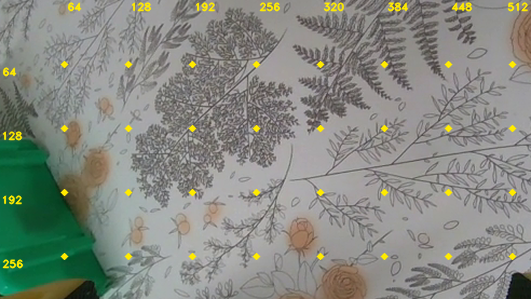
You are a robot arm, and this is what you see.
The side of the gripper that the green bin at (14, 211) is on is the left.
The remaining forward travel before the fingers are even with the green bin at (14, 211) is 7.5 inches.
